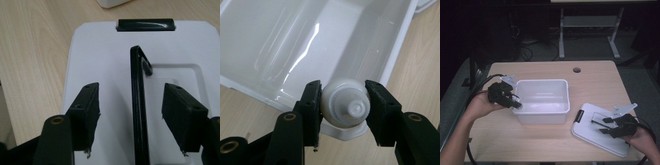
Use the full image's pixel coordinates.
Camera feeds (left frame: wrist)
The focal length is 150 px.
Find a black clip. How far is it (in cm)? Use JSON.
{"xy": [145, 24], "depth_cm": 17.4}
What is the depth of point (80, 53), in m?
0.168
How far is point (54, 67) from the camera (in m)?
0.193
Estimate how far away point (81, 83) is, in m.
0.156
